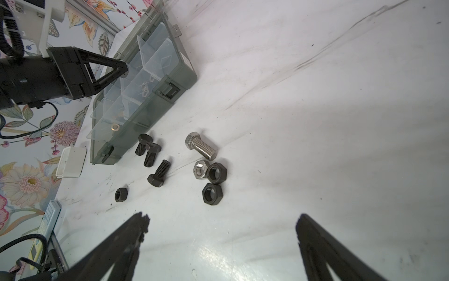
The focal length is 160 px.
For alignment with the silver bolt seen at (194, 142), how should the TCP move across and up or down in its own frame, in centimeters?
left by 3.3 / down by 2.9
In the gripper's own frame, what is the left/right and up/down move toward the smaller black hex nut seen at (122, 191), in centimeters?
left by 19.0 / down by 15.4
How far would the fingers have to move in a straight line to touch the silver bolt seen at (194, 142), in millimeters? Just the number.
147
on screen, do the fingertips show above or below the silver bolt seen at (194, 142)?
below
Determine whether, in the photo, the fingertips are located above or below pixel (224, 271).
above
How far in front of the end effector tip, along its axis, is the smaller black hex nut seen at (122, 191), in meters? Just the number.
0.172
